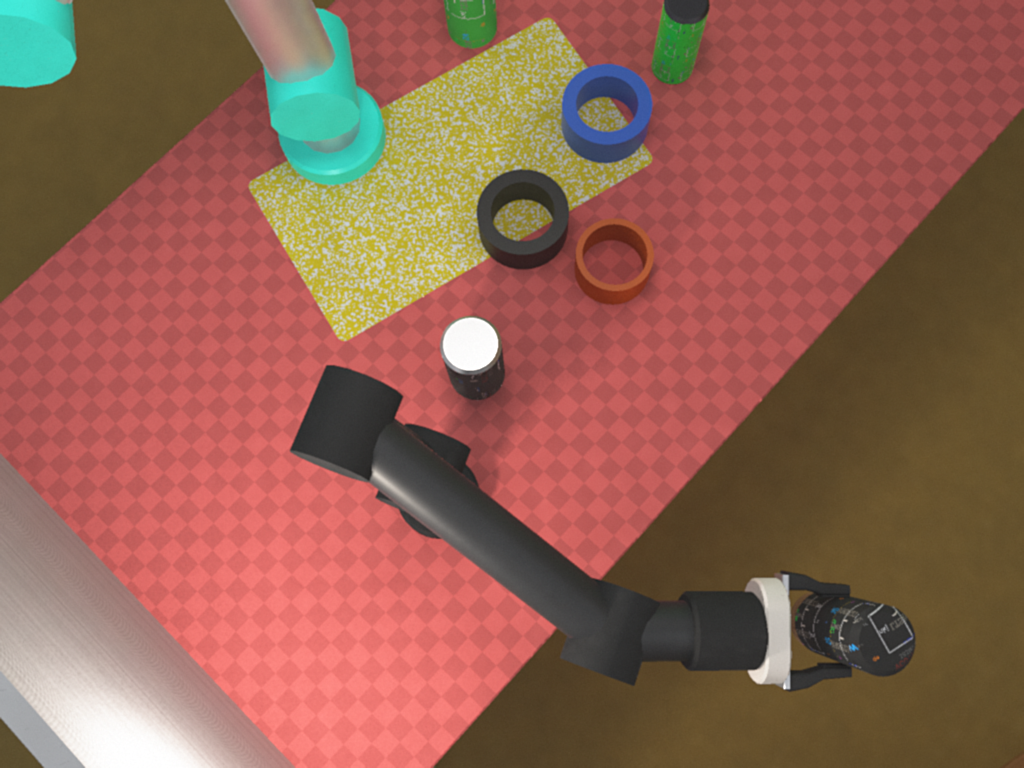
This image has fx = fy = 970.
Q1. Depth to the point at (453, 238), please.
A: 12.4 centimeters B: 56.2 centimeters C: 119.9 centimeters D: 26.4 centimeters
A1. C: 119.9 centimeters

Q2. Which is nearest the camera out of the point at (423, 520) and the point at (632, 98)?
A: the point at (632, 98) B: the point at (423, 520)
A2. B: the point at (423, 520)

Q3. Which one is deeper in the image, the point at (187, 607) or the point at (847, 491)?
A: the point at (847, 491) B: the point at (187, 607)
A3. A: the point at (847, 491)

